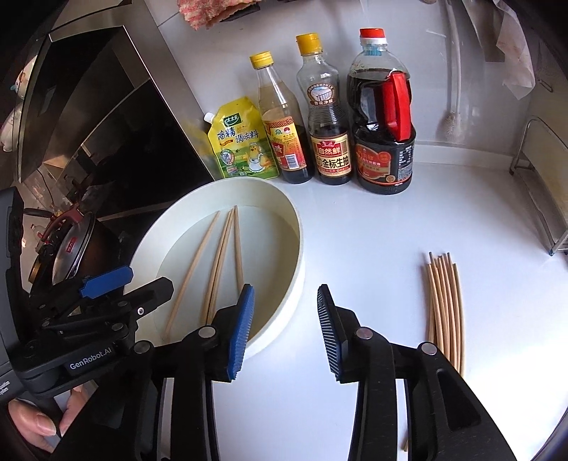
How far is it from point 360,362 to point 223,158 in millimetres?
449

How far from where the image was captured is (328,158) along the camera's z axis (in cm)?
32.6

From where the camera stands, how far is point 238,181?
330 millimetres

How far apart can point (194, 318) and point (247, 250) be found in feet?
0.410

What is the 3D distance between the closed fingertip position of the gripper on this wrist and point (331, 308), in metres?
0.041

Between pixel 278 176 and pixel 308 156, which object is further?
pixel 278 176

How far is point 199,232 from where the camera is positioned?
1.201 feet

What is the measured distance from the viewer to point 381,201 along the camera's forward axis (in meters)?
0.325

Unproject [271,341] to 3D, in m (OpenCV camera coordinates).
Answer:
(-0.016, 0.114, 0.230)

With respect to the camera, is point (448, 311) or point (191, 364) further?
point (448, 311)

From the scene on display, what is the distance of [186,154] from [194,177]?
60 millimetres

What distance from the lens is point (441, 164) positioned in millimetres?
334

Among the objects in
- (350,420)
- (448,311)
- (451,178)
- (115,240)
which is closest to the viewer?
(350,420)

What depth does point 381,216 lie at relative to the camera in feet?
1.013

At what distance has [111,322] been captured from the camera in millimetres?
84

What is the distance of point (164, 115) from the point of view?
29.4 cm

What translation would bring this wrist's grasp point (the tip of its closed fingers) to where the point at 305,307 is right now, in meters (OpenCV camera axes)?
(0.024, 0.046, 0.134)

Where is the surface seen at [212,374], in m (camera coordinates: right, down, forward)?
(-0.025, 0.046, 0.062)

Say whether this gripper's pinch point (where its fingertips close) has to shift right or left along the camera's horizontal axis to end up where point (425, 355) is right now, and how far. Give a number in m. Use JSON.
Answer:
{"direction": "right", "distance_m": 0.051}

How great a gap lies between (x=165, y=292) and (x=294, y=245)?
186 mm

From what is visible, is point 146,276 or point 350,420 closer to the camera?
point 350,420

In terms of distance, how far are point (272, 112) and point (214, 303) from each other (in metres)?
0.292

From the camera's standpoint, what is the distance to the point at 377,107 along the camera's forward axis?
23.1 cm

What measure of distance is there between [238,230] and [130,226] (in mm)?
436

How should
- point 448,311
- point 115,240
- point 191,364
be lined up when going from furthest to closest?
point 115,240 → point 448,311 → point 191,364

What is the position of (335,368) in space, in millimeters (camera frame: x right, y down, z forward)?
(19, 48, 72)

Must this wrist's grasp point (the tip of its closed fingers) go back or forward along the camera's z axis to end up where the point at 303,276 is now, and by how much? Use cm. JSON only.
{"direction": "forward", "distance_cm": 11.6}
